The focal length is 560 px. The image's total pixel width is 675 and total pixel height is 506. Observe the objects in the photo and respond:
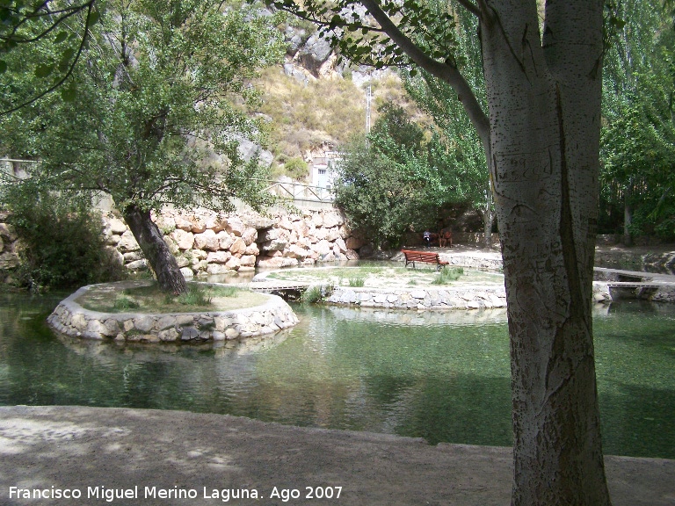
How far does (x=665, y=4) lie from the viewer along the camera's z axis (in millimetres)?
4637

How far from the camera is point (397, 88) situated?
165 ft

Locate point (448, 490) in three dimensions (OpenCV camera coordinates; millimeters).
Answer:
(724, 1547, 3613)

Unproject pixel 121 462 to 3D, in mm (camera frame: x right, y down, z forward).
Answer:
(-1571, 1526, 4043)

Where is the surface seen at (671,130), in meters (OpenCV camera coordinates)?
(10.90, -4.00, 18.09)

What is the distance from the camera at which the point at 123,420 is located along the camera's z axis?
533cm

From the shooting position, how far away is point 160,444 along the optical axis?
4.52 meters

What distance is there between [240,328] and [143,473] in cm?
732

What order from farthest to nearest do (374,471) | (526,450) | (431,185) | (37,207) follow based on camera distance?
(431,185)
(37,207)
(374,471)
(526,450)

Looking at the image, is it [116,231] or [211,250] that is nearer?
[116,231]

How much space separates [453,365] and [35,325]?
8380 mm

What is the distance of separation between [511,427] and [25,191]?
10243 millimetres

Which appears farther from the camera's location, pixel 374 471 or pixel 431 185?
pixel 431 185

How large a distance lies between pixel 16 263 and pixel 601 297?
54.5ft

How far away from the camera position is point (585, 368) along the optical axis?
8.70 feet

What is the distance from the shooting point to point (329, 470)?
4.00 meters

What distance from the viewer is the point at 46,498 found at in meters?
3.37

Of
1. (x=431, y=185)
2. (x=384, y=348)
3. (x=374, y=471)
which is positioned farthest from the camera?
(x=431, y=185)

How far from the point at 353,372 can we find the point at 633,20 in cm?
2198

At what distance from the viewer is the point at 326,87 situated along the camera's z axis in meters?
46.8

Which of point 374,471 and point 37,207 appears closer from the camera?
point 374,471

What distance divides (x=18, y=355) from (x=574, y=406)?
9078 millimetres

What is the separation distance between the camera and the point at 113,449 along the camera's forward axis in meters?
4.36
